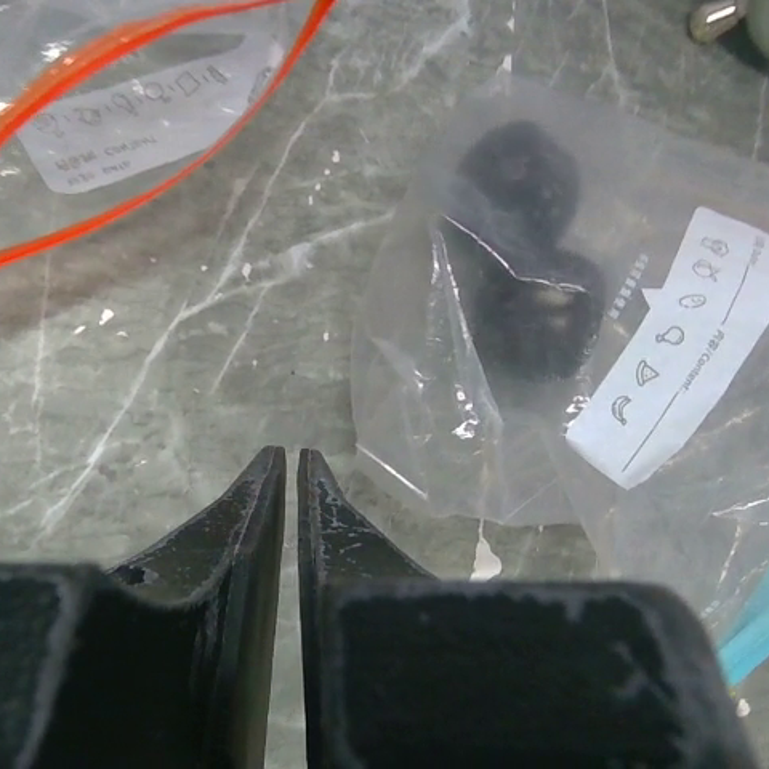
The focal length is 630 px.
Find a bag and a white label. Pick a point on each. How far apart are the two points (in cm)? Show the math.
Bag: at (71, 108), depth ≈ 28.3 cm
White label: at (92, 140), depth ≈ 28.4 cm
Gap across the image ≈ 1.8 cm
Depth gap = 28.4 − 28.3 = 0.1 cm
Distance = √(gap across the image² + depth gap²) = √(1.8² + 0.1²) = 1.8 cm
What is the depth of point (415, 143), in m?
0.34
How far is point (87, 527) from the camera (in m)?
0.25
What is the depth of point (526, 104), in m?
0.37
